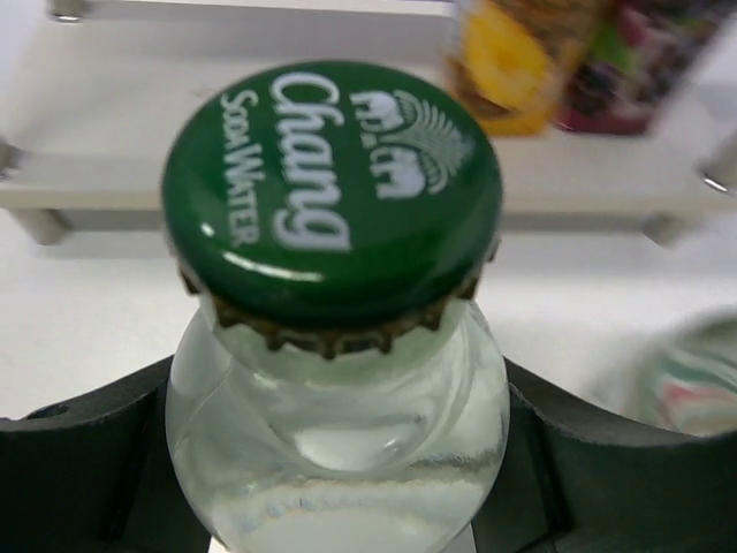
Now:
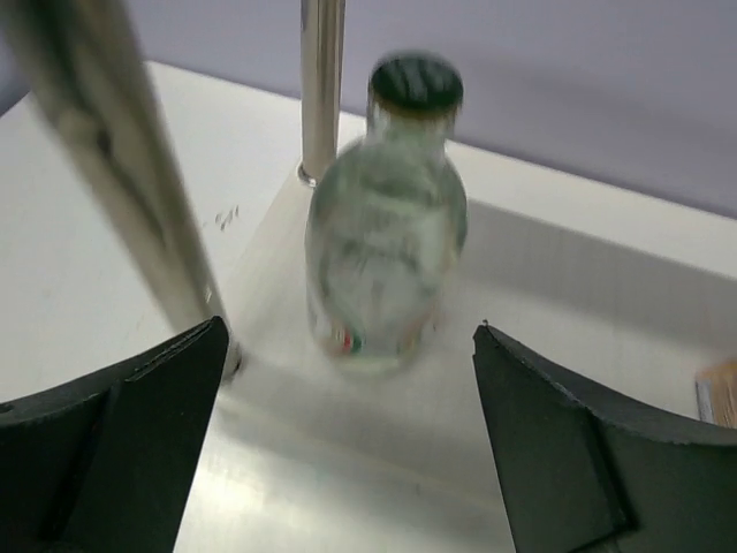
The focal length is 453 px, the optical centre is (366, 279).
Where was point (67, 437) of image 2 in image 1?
on the gripper
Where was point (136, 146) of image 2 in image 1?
out of view
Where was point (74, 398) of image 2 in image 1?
on the gripper
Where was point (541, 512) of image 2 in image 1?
on the gripper
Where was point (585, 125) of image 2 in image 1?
out of view
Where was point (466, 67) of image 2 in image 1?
out of view
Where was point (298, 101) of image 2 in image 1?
out of view
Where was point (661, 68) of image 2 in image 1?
out of view
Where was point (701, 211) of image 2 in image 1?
out of view
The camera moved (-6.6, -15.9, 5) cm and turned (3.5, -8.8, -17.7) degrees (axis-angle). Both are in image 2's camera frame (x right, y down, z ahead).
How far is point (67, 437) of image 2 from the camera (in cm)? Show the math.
Same point in image 1: it moves with the camera, so can't triangulate
Estimated depth ≈ 7.2 cm
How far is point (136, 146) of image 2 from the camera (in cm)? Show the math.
Same point in image 1: out of view, so can't triangulate
Estimated depth ≈ 11.0 cm
